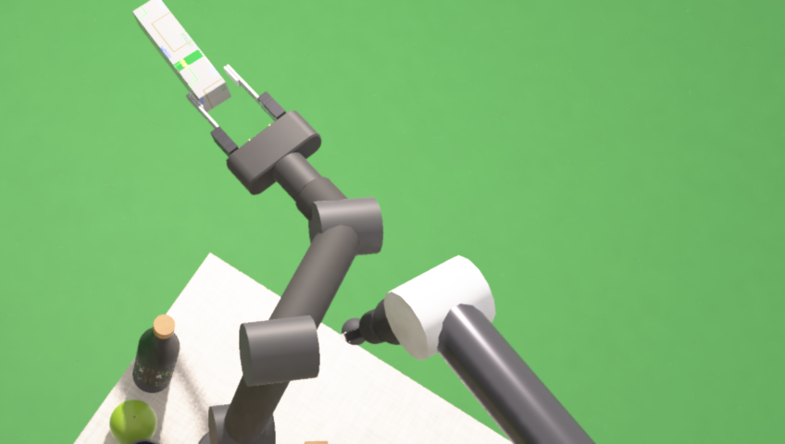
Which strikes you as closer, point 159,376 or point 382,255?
point 159,376

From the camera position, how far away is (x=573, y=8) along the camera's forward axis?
12.032ft

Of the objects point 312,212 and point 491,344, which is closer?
point 491,344

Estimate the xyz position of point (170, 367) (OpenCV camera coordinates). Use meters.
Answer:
(-0.325, 0.214, 1.949)

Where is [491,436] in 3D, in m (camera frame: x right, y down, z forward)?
(0.159, 0.345, 2.139)

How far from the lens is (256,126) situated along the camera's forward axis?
10.788ft

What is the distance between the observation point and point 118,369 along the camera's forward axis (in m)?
2.960

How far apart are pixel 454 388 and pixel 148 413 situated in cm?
127.6

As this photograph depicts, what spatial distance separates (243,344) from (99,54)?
1.893m

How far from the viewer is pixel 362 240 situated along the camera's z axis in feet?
5.569

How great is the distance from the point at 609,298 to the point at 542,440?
1.859 m

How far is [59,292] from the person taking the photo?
2999 mm

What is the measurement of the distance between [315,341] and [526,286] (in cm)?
180.6

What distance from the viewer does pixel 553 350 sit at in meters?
3.232

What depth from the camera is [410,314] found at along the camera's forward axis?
1618 millimetres

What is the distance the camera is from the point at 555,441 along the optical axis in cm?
150.0

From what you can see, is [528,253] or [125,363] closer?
[125,363]

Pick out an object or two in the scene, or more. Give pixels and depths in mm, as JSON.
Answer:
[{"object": "bottle", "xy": [156, 355], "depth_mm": 1898}]
